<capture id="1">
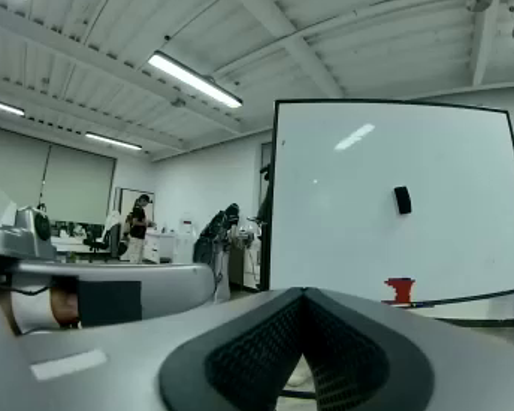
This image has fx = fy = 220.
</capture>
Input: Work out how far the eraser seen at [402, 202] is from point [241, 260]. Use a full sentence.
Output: distance from the eraser seen at [402, 202] to point [241, 260] is roughly 2.520 m
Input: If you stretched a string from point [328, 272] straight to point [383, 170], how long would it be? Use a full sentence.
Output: The estimated distance from point [383, 170] to point [328, 272] is 0.445 m.
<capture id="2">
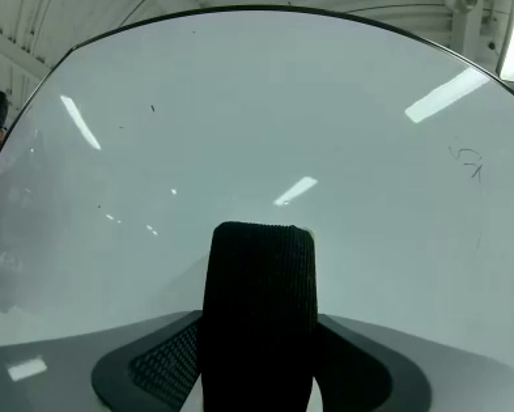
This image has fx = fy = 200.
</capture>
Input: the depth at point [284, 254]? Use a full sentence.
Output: Measured from the camera, point [284, 254] is 0.088 m away.
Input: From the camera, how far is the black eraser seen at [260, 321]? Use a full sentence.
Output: The range from the camera to the black eraser seen at [260, 321] is 0.078 m.
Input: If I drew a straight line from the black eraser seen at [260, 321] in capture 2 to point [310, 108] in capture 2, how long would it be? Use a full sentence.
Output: The vector from the black eraser seen at [260, 321] in capture 2 to point [310, 108] in capture 2 has a length of 0.159 m.
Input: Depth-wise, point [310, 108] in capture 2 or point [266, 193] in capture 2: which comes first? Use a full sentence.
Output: Of point [310, 108] in capture 2 and point [266, 193] in capture 2, the lower depth value goes to point [266, 193] in capture 2.
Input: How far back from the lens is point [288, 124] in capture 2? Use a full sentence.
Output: In camera coordinates, point [288, 124] in capture 2 has a depth of 0.150 m.
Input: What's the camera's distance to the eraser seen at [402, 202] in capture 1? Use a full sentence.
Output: The depth of the eraser seen at [402, 202] in capture 1 is 0.720 m.
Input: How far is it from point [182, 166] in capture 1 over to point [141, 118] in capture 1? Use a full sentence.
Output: Taking depth into account, point [182, 166] in capture 1 and point [141, 118] in capture 1 are 1.176 m apart.
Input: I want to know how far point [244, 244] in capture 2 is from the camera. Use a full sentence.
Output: Point [244, 244] in capture 2 lies at roughly 0.092 m from the camera.
